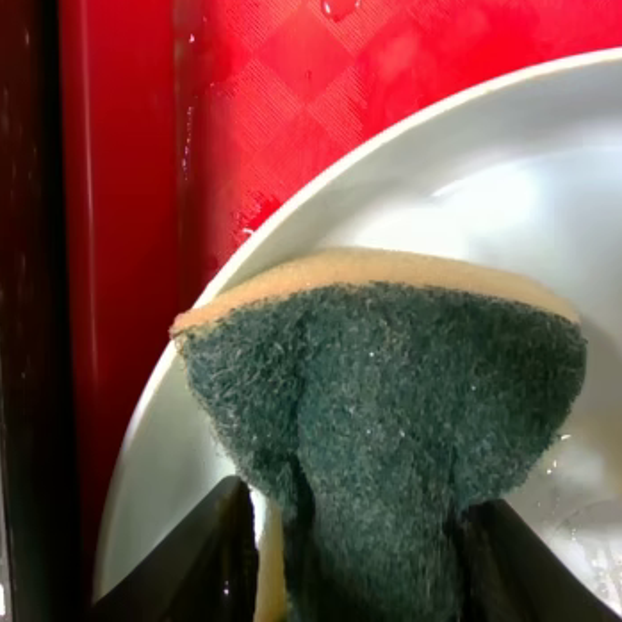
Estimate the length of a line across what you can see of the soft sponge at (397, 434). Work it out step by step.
Real size ≈ 5.2 cm
Edges: (216, 434), (556, 434)
Size in the image = 556 - 216 = 340 px
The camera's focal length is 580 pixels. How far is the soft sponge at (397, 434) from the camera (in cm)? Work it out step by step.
Depth = focal length × real size / size in the image = 580 × 5.2 / 340 = 8.9 cm
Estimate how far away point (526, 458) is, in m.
0.090
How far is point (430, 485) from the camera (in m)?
0.086
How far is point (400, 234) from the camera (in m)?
0.105
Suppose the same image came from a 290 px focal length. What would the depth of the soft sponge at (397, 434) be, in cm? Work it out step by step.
Depth = focal length × real size / size in the image = 290 × 5.2 / 340 = 4.4 cm
